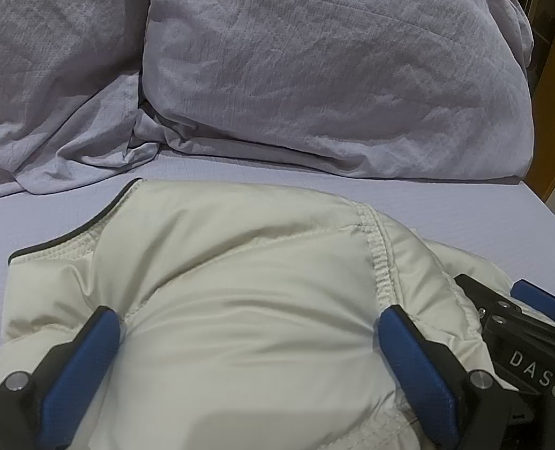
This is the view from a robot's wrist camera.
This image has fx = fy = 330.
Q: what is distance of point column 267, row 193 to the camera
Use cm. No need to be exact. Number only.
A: 15
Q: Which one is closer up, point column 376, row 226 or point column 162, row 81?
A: point column 376, row 226
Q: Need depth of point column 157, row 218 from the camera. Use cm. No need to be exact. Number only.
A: 13
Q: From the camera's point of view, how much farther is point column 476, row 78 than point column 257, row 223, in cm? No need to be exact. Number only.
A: 16
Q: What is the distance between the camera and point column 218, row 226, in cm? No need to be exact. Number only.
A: 13
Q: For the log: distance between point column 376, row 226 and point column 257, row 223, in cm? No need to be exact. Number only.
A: 5
